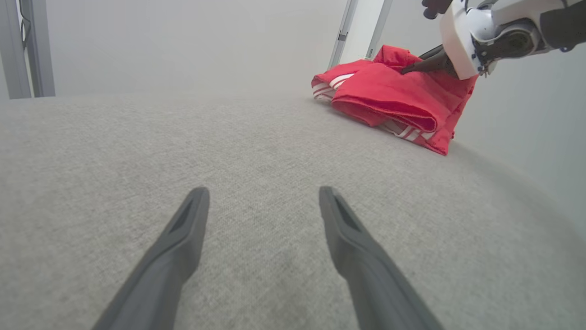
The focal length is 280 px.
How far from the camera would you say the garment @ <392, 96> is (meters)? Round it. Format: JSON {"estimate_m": 0.34}
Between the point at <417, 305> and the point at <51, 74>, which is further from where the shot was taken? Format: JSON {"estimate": "point at <51, 74>"}
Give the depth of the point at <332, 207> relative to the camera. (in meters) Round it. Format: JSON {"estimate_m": 0.10}
